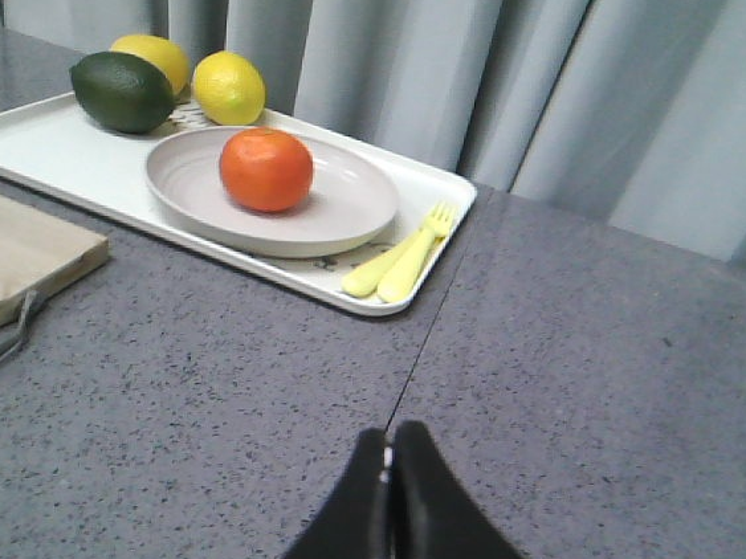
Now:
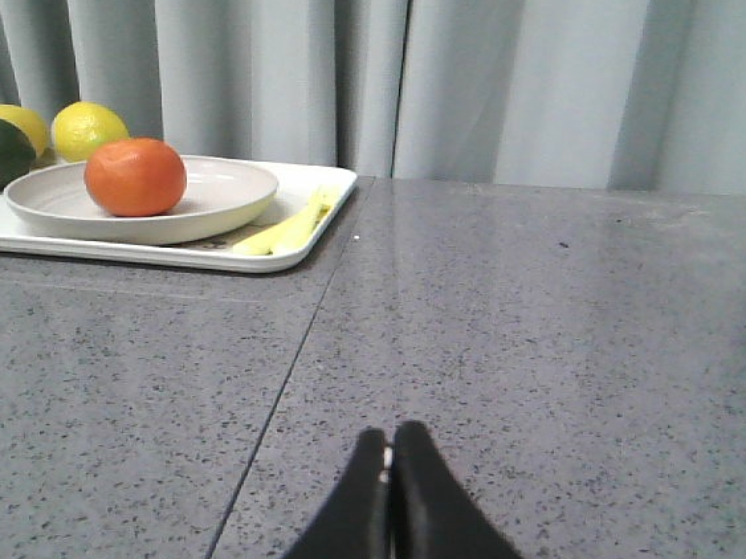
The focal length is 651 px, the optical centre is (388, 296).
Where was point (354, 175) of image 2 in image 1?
[474, 189]
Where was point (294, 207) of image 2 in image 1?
[408, 223]
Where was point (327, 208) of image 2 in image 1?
[440, 238]
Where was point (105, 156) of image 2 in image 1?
[243, 149]
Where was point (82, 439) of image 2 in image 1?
[181, 507]
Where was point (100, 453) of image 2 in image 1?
[194, 531]
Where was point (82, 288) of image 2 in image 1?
[199, 295]
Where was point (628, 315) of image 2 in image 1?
[712, 468]
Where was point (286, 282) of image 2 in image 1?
[384, 333]
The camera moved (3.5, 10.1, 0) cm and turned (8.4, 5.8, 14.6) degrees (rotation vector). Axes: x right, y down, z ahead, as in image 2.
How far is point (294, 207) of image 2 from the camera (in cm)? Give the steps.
Same point in image 1: (408, 223)
Lens distortion: small
Corrected for the turn = (408, 223) rotated by (-8.4, -5.8, -14.6) degrees = (336, 323)
Parallax in y = 323 - 207 = 116 px
Pixels from centre = 323 - 296 = 27 px
Depth = (focal length × move down - pixels from centre × move ahead) / parallax = (651 × 10.1 - 27 × 0) / 116 = (6575.1 - 0) / 116 = 6575.1 / 116 = 56.7 cm
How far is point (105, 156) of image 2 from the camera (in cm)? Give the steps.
Same point in image 1: (243, 149)
Lens distortion: small
Corrected for the turn = (243, 149) rotated by (-8.4, -5.8, -14.6) degrees = (155, 293)
Parallax in y = 293 - 156 = 137 px
Pixels from centre = 293 - 296 = -3 px
Depth = (focal length × move down - pixels from centre × move ahead) / parallax = (651 × 10.1 - (-3) × 0) / 137 = (6575.1 - 0) / 137 = 6575.1 / 137 = 48.0 cm
